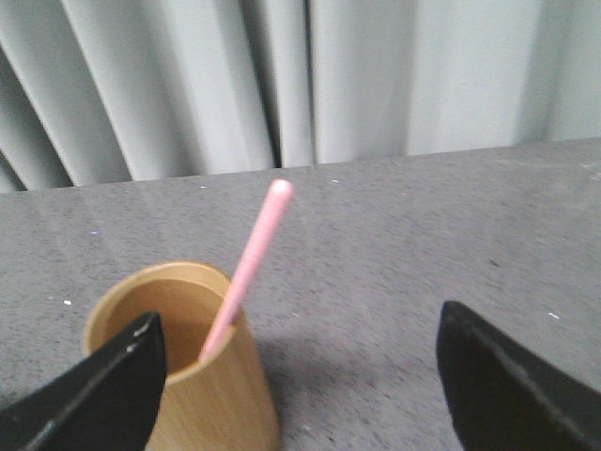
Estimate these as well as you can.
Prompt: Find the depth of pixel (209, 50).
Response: roughly 19.5 in

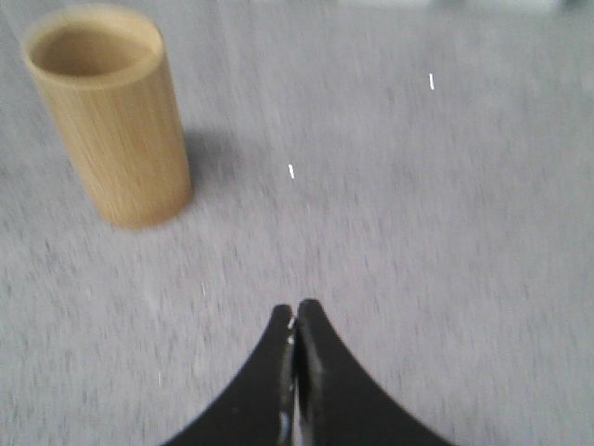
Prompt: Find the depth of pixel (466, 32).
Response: roughly 22.4 in

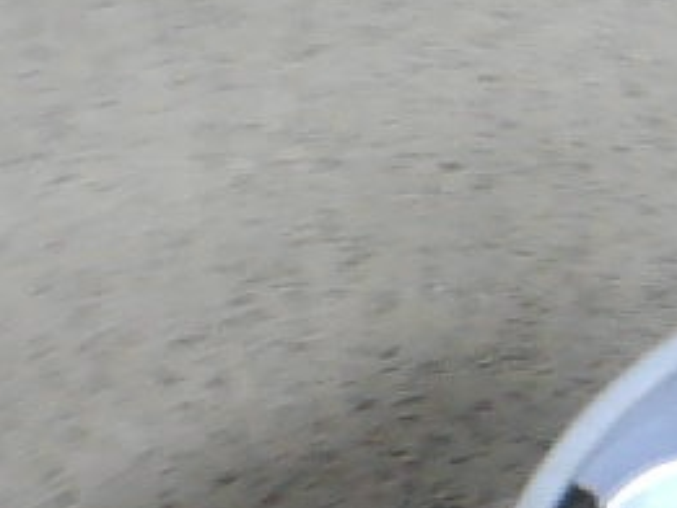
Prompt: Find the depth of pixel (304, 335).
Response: roughly 11.3 in

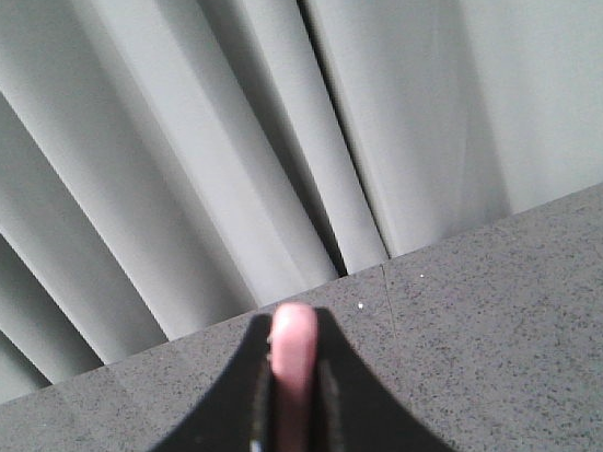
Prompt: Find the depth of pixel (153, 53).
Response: roughly 16.4 in

